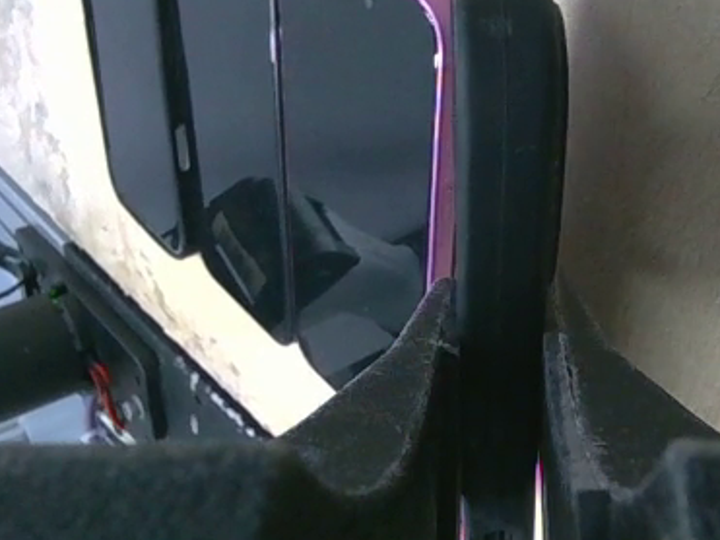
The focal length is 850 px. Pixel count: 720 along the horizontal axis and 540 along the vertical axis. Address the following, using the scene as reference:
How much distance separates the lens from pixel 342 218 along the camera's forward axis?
0.247m

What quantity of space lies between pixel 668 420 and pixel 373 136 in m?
0.148

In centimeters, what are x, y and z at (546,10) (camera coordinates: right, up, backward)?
(2.1, 2.9, -9.2)

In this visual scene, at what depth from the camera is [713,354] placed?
0.161 m

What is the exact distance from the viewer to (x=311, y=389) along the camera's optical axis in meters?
0.325

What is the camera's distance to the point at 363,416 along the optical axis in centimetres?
8.7

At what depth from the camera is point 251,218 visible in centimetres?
30.0

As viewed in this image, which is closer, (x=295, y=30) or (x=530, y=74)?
(x=530, y=74)

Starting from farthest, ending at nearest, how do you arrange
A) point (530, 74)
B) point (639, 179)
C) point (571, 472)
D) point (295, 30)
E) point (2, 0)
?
point (2, 0) > point (295, 30) > point (639, 179) > point (530, 74) > point (571, 472)

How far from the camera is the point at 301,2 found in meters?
0.225

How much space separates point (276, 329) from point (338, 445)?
0.770 feet

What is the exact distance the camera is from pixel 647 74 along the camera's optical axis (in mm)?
152

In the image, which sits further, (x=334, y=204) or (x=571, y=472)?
(x=334, y=204)

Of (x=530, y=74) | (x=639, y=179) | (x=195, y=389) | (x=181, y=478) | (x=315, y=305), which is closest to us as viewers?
(x=181, y=478)

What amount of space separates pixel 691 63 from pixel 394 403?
0.092m

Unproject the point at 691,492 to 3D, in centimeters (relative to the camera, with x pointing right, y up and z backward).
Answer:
(1.4, -1.0, -3.5)

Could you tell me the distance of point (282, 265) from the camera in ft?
0.959

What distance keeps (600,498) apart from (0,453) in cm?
3.2

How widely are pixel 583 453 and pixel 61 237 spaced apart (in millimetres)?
519

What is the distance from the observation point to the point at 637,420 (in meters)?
0.082

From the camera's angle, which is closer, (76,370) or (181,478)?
(181,478)

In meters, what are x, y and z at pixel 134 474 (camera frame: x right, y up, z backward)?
(-0.009, -0.008, -0.037)

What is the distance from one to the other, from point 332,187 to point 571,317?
0.137 meters
